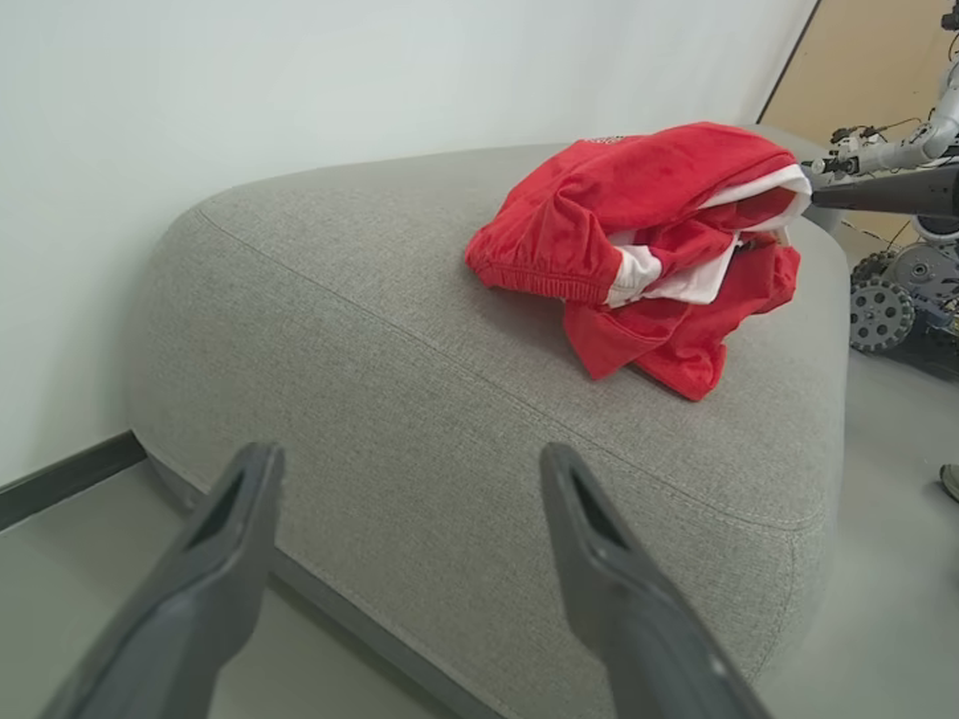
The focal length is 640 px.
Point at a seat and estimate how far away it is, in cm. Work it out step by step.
Pixel: (416, 333)
Edges: (123, 327), (834, 536)
Size in pixels = √((834 - 123)² + (536 - 327)²) = 741 px
True size ≈ 53.6 cm
Depth = focal length × true size / size in pixels = 640 × 53.6 / 741 = 46.3 cm
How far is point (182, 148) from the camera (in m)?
0.523
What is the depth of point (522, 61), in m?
0.877
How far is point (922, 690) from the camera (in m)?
0.740
